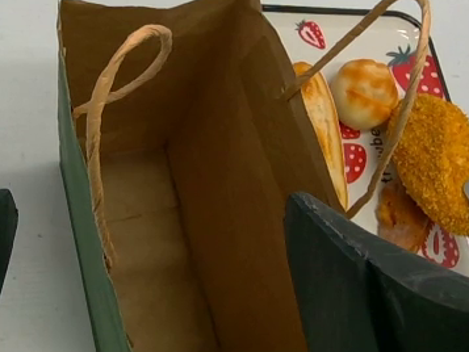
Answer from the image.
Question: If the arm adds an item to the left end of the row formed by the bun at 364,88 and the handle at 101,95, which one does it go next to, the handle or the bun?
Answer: the handle

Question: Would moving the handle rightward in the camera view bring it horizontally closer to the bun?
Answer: yes

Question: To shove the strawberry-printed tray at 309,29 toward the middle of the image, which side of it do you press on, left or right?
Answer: right

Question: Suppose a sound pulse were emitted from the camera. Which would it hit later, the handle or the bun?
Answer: the bun

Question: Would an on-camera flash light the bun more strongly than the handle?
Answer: no

